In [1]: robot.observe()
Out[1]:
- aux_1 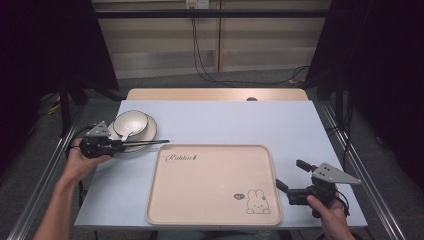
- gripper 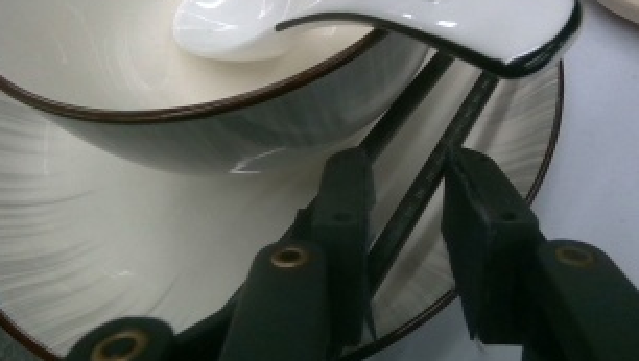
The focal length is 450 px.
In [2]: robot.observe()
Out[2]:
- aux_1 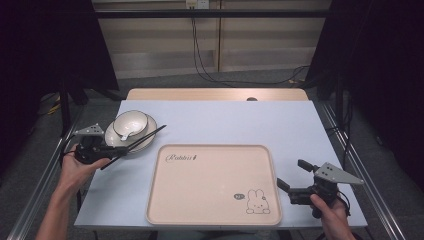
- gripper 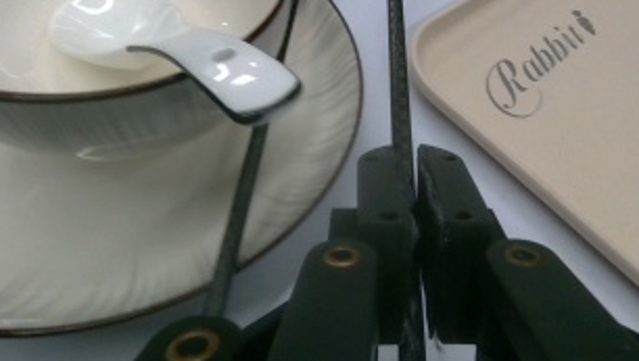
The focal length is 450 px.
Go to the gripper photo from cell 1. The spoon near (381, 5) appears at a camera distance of 7.4 cm.
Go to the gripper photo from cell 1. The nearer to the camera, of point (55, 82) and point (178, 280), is point (55, 82).
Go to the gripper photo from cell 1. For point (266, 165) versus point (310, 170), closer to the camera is point (266, 165).
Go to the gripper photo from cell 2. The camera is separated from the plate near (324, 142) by 16.8 cm.
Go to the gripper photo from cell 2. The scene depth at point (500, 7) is 24.2 cm.
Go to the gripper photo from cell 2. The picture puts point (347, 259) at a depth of 7.2 cm.
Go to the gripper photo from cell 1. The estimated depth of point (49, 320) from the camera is 12.2 cm.
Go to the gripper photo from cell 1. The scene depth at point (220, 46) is 14.0 cm.
